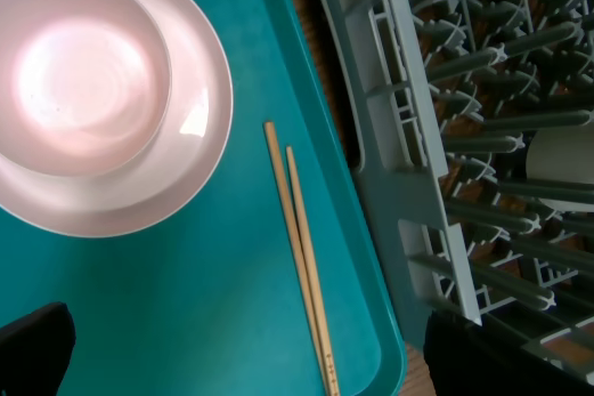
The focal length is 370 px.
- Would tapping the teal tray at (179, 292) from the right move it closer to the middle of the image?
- no
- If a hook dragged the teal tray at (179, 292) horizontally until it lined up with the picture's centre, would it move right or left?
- right
